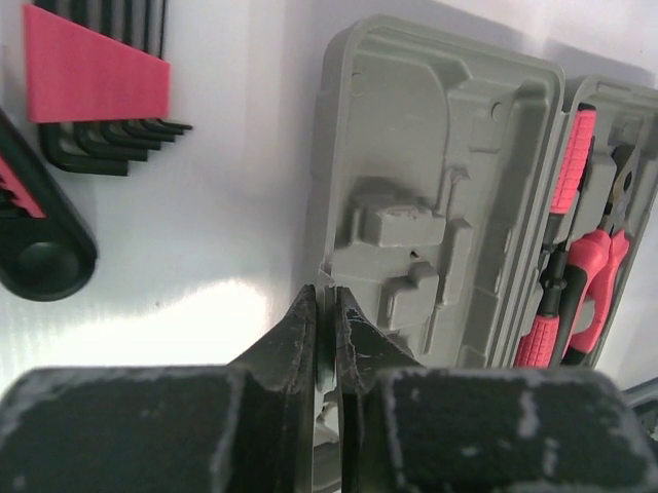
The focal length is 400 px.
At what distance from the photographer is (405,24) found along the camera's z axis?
0.440 feet

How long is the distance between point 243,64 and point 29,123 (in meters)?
0.065

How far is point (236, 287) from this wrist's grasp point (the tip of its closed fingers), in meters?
0.037

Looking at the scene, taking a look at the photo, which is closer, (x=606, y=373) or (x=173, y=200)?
(x=173, y=200)

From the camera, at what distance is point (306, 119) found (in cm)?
15.1

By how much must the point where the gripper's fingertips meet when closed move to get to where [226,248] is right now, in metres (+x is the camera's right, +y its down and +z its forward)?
(-0.038, -0.018, 0.003)

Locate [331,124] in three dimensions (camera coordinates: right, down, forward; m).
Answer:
(0.000, -0.041, 0.133)

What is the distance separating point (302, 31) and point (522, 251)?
0.139m

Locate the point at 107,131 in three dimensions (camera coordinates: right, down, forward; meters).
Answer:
(-0.066, -0.034, 0.116)

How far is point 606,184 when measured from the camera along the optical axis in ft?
0.735

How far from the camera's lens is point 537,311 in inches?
9.58

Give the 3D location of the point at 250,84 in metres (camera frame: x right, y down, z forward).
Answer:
(-0.028, -0.056, 0.137)

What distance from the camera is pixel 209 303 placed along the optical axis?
0.156m

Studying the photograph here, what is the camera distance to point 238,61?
0.434 ft

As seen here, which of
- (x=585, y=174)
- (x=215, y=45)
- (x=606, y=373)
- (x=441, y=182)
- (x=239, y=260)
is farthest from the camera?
(x=606, y=373)

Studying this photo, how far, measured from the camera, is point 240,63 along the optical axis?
0.436ft

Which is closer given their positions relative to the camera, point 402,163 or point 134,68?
point 134,68

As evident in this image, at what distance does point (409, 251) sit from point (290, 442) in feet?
0.385

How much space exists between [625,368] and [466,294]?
1.097 feet

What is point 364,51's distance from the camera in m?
0.140

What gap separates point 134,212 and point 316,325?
0.231 ft

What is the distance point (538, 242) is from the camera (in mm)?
196

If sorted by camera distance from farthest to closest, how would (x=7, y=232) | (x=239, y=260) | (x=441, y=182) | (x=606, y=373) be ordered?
(x=606, y=373), (x=441, y=182), (x=239, y=260), (x=7, y=232)

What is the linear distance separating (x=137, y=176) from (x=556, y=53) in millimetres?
214

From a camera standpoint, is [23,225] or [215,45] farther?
[215,45]

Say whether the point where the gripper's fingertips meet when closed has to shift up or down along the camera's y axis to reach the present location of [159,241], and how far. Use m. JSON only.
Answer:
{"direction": "up", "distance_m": 0.020}

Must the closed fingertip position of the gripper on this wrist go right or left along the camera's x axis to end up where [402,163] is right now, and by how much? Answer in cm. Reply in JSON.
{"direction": "right", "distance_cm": 3.1}
